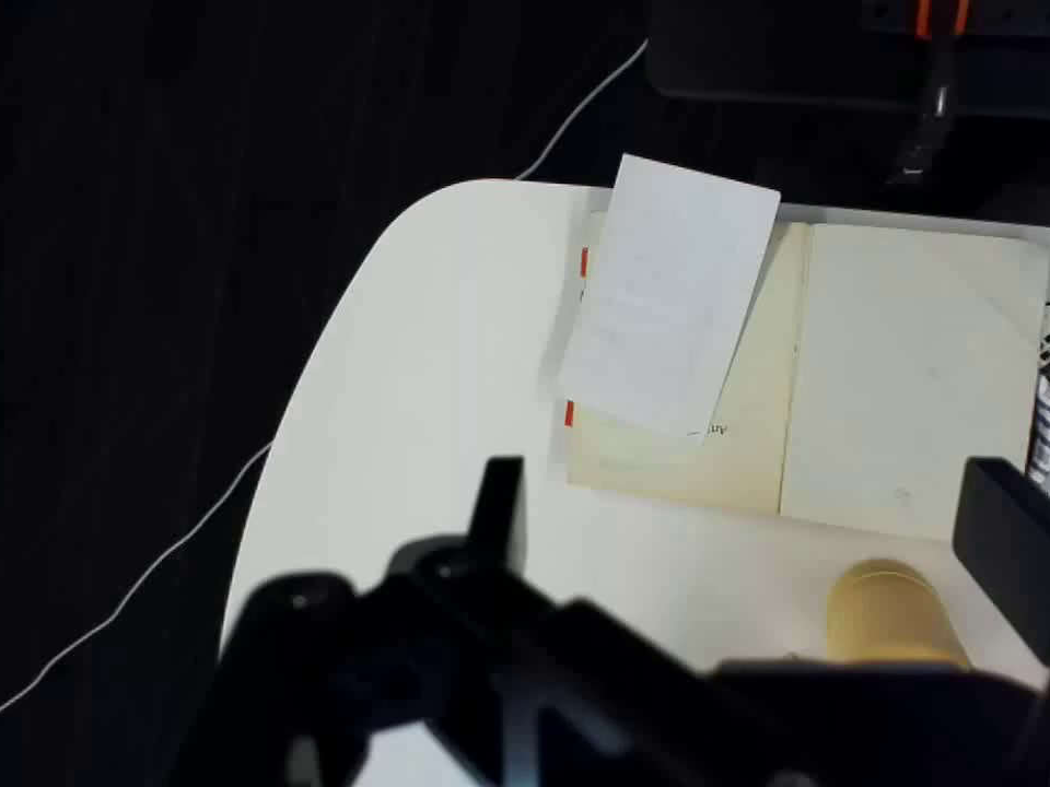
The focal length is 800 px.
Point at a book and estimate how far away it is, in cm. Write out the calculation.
Position in the image: (885, 356)
Edges: (788, 516), (822, 224)
Span in the image = sqrt((822 - 788)^2 + (516 - 224)^2) = 294 px
Real span ≈ 23.6 cm
Distance from the camera = focal length * real span / span in the image = 800 * 23.6 / 294 = 64.2 cm
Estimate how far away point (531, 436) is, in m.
0.75
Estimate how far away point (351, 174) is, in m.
1.67
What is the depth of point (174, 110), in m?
1.79
